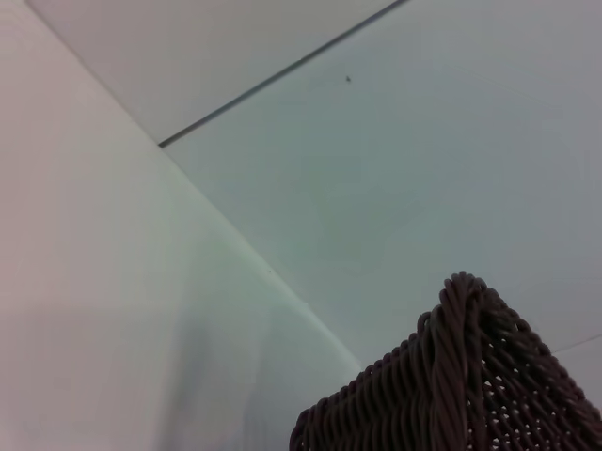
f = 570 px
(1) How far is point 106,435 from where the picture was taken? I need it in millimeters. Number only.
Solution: 235
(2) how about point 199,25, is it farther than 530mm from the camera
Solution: no
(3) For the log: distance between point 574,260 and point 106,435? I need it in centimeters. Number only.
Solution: 39.3
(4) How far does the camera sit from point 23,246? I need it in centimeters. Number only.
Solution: 23.9
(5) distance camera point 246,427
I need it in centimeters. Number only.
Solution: 33.1
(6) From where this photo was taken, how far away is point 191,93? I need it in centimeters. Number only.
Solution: 36.8
